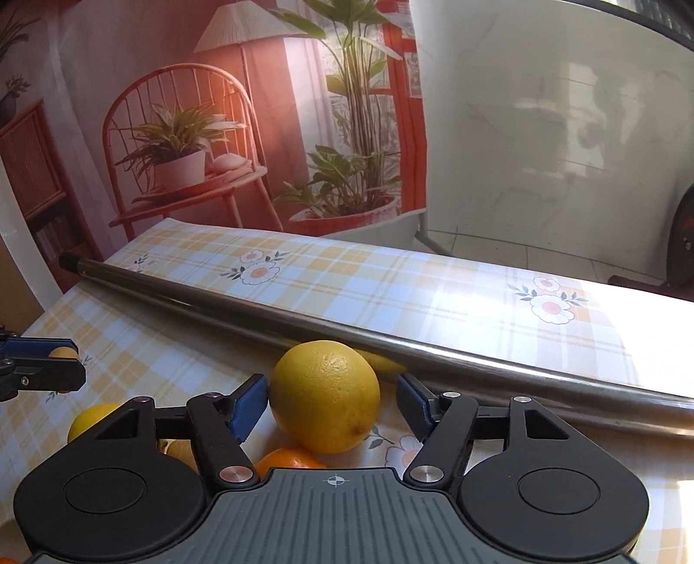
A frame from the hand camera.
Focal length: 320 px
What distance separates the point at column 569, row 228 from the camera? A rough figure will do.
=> 0.98 m
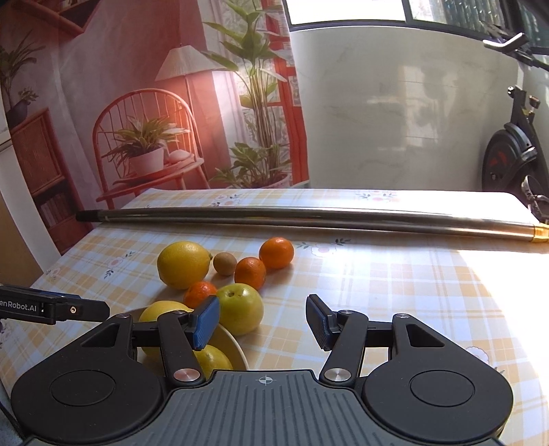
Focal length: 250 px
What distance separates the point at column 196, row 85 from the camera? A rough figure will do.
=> 0.83 m
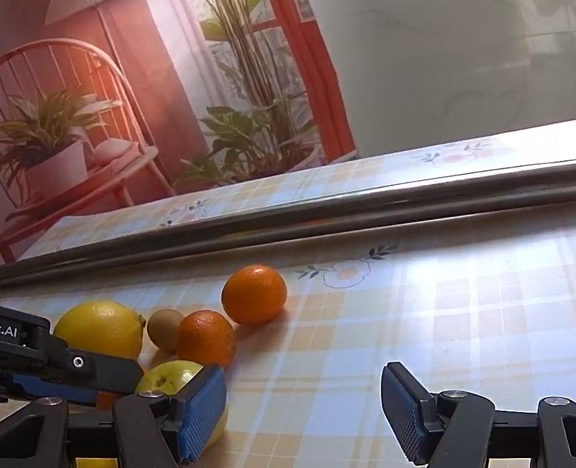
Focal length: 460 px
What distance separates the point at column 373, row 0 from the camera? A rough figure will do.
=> 1.19 m
